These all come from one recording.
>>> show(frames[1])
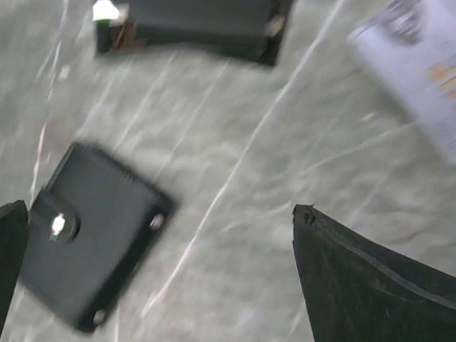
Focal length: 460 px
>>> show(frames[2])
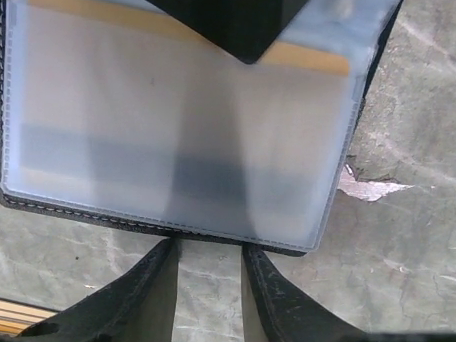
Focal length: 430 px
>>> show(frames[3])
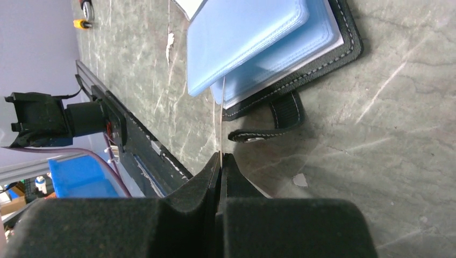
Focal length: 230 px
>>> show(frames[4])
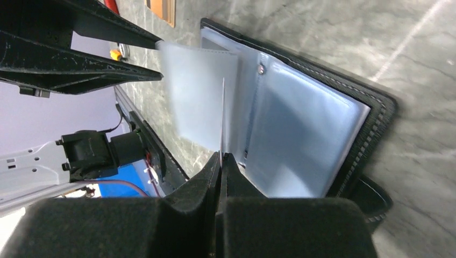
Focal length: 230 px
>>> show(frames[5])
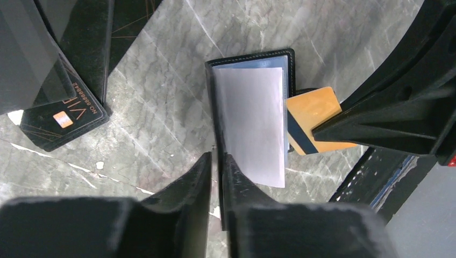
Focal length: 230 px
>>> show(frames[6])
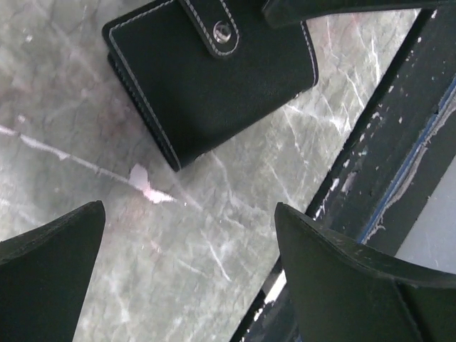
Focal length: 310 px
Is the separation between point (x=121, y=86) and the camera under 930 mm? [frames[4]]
yes

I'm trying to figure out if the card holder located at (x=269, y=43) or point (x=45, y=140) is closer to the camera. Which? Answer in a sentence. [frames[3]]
For the card holder located at (x=269, y=43) versus point (x=45, y=140), closer to the camera is the card holder located at (x=269, y=43).

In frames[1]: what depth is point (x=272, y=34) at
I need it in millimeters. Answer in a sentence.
The camera sees point (x=272, y=34) at a depth of 280 mm.

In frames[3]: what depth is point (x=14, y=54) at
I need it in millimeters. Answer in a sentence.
Measured from the camera, point (x=14, y=54) is 556 mm away.

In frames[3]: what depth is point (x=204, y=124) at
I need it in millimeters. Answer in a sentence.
The estimated depth of point (x=204, y=124) from the camera is 209 mm.

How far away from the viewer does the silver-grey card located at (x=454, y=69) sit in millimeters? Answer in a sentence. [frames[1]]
The range from the camera to the silver-grey card located at (x=454, y=69) is 250 mm.

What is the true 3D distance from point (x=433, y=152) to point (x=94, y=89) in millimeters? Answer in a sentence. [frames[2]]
As the crow flies, point (x=433, y=152) to point (x=94, y=89) is 103 mm.

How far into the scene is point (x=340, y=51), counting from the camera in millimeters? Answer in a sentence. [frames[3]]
The distance between the lens and point (x=340, y=51) is 105 mm.

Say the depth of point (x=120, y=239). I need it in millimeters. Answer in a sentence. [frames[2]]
Point (x=120, y=239) sits 149 mm from the camera.

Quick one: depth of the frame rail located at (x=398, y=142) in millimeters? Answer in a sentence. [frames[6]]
Along the camera's viewing axis, the frame rail located at (x=398, y=142) is 264 mm out.

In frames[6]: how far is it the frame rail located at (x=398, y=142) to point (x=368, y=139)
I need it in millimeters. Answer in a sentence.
Going straight from the frame rail located at (x=398, y=142) to point (x=368, y=139) covers 35 mm.

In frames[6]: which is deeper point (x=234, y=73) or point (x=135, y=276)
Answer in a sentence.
Between point (x=234, y=73) and point (x=135, y=276), the greater distance from the camera belongs to point (x=135, y=276).

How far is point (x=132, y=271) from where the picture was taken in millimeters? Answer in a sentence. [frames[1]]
Point (x=132, y=271) is at a depth of 284 mm.

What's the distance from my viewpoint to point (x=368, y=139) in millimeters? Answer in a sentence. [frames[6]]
The z-distance from the camera to point (x=368, y=139) is 247 mm.

